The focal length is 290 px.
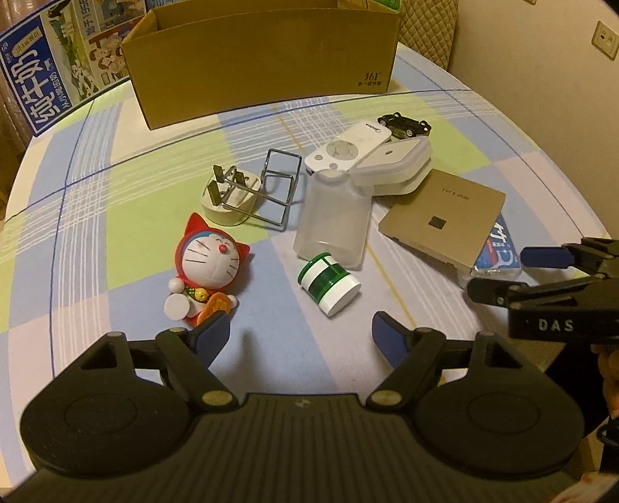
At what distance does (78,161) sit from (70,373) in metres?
0.358

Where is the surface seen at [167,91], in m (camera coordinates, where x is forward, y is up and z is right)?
(0.271, 0.177, -0.154)

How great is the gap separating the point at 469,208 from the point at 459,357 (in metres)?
0.164

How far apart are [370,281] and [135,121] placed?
36.2 cm

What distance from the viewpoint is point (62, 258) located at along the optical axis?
211 millimetres

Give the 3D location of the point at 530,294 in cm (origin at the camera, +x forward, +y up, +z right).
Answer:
(12.8, -2.9, 13.4)

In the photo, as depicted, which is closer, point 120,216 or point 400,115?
point 120,216

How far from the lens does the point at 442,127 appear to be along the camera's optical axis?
1.074ft

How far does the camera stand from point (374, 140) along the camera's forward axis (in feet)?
0.919

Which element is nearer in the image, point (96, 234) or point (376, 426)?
point (376, 426)

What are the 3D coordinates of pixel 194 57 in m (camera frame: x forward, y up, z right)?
(0.248, 0.203, -0.116)

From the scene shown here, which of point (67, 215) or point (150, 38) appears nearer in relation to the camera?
point (150, 38)

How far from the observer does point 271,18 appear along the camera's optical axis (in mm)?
232

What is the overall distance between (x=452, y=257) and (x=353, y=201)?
0.291 ft

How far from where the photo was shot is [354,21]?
0.837ft

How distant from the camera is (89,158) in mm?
287

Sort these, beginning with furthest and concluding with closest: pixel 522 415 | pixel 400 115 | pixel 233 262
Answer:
pixel 400 115 → pixel 233 262 → pixel 522 415

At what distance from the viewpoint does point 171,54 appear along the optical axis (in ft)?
0.768

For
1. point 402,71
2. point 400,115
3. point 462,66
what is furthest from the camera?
point 462,66

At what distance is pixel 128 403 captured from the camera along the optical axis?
0.050m

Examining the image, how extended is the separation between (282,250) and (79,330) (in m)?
0.186

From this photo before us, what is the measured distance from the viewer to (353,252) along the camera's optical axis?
19.9 cm

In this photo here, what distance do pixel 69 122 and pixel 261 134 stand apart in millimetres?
366
